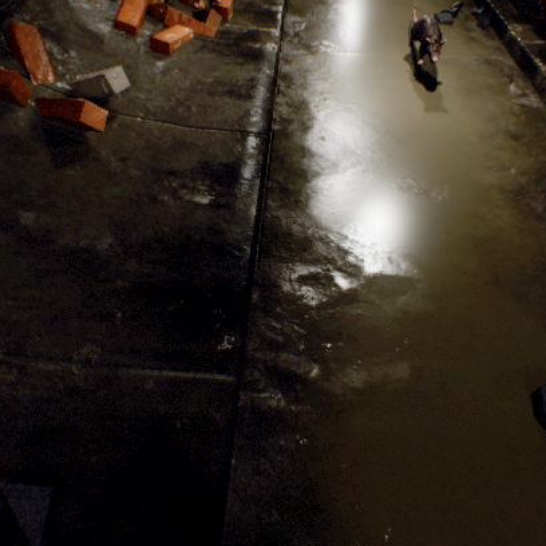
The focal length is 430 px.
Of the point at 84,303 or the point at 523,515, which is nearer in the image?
the point at 523,515

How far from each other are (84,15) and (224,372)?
7.39 feet

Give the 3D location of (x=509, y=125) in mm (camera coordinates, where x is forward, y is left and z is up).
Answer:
(2333, -1365, 855)

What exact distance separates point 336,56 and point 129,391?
2.59 metres

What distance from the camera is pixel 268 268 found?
1707mm

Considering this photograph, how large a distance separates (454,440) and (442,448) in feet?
0.15

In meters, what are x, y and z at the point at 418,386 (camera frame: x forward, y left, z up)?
(1.39, -0.48, -0.36)

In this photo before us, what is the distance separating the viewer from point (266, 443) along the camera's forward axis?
130 cm

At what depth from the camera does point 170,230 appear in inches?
64.7

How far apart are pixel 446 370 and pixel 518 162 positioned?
52.4 inches

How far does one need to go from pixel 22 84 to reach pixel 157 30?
45.2 inches

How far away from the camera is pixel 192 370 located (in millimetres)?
1302

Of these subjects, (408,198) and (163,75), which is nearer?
(408,198)

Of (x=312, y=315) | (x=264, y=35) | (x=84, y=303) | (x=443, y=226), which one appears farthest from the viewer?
(x=264, y=35)

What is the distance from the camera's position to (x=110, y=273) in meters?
1.50

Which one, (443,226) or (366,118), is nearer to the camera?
(443,226)

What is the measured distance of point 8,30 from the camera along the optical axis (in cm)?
194

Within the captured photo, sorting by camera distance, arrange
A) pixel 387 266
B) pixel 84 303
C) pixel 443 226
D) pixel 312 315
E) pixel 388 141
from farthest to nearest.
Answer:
1. pixel 388 141
2. pixel 443 226
3. pixel 387 266
4. pixel 312 315
5. pixel 84 303

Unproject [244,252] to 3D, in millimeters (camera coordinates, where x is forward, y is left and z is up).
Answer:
(1595, 101, 82)

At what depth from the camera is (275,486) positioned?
4.02ft

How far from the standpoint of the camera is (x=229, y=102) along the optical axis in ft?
7.34

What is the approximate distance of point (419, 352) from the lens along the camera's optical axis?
1.46 meters

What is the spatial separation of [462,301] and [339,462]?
0.76 metres
